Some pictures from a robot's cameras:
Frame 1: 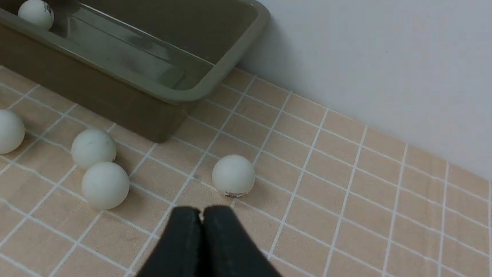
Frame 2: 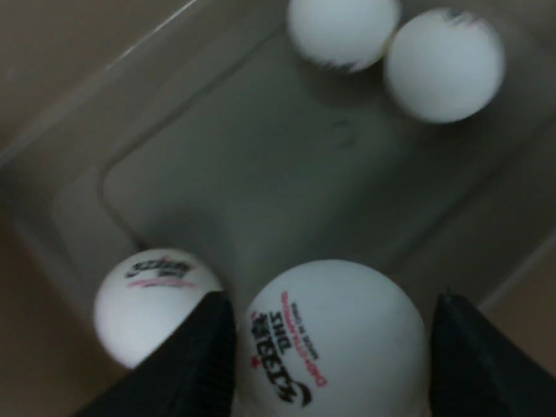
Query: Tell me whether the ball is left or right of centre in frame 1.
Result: Left.
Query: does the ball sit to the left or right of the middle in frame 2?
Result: Right.
